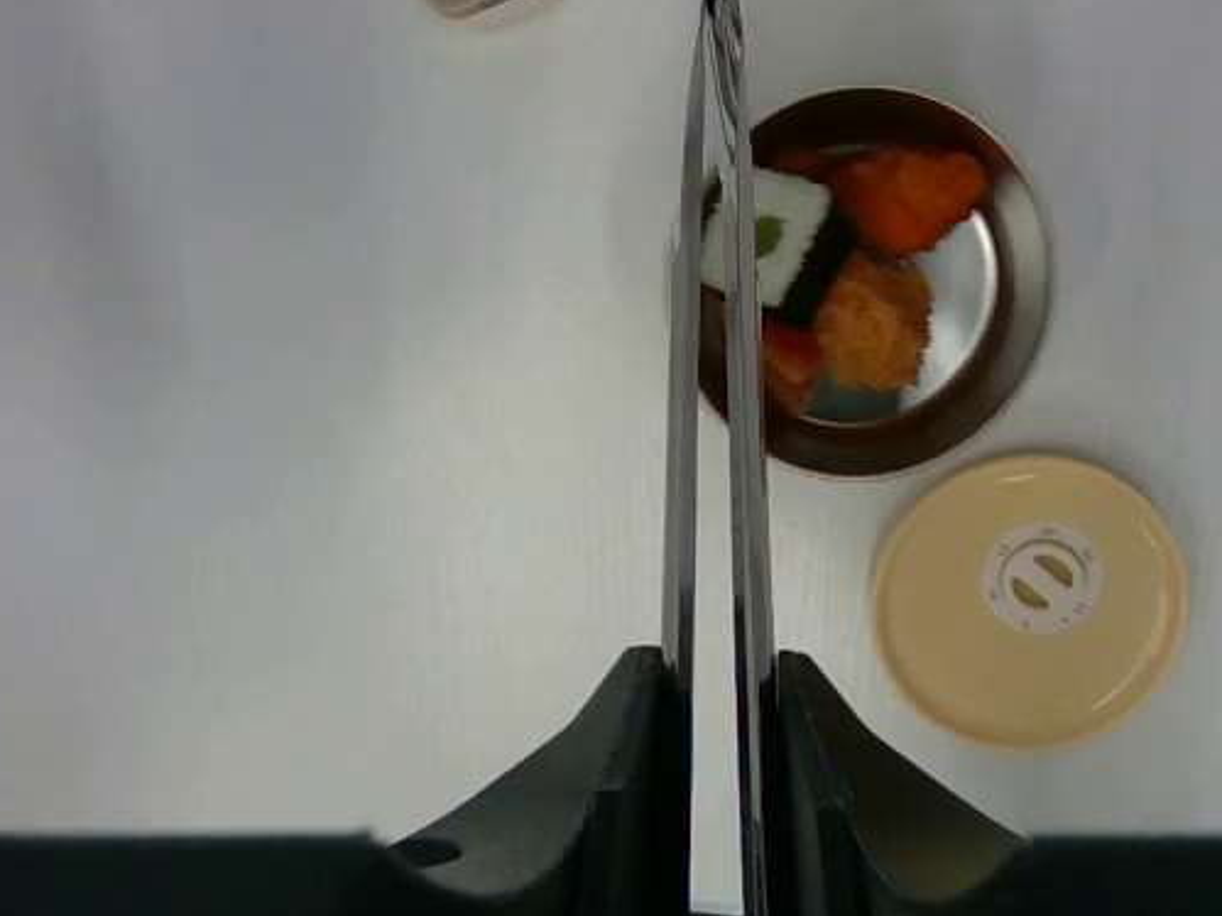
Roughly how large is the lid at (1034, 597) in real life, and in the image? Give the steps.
True span: about 11.2 cm
Endpoints: (890, 670), (1168, 531)
Span in the image = sqrt((1168 - 890)^2 + (670 - 531)^2) = 311 px
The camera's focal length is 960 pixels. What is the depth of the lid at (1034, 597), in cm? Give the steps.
Distance from the camera = focal length * true span / span in the image = 960 * 11.2 / 311 = 34.6 cm
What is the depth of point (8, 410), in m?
0.384
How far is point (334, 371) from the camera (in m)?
0.367
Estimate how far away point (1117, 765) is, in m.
0.380
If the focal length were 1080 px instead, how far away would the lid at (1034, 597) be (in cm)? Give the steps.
Distance from the camera = focal length * true span / span in the image = 1080 * 11.2 / 311 = 38.9 cm
